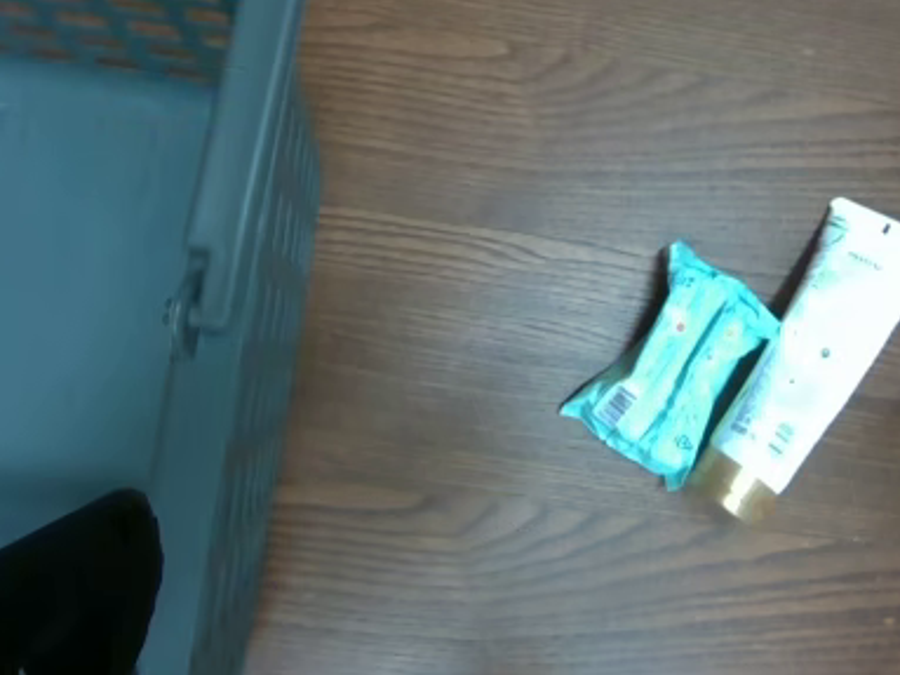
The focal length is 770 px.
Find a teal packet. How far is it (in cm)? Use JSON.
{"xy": [642, 405], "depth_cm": 44.3}
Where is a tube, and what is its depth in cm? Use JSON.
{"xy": [877, 262], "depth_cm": 46.2}
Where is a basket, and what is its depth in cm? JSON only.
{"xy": [57, 179], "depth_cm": 44.8}
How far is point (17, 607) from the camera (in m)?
0.071
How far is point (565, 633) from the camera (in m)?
0.449
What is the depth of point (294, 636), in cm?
43.5
